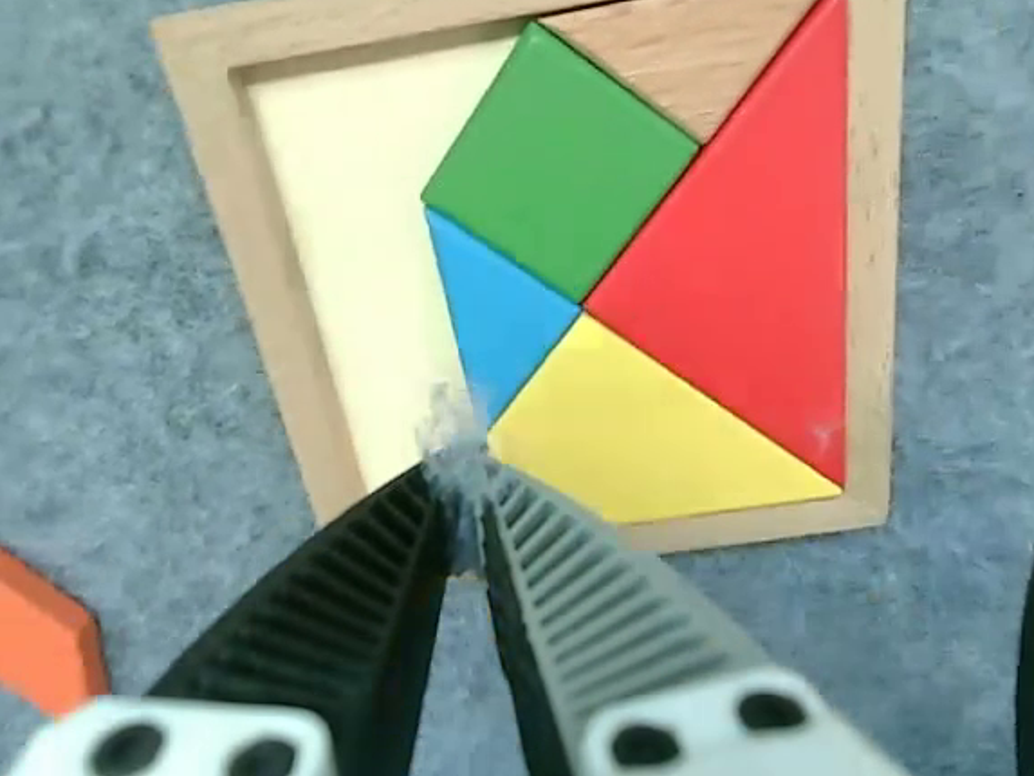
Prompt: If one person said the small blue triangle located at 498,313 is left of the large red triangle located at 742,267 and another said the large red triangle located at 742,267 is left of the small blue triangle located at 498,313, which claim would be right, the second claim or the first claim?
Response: The first claim.

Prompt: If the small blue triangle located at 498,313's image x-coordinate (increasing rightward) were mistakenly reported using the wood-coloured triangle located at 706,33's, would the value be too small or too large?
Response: Too large.

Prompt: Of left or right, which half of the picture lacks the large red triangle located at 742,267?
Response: Left.

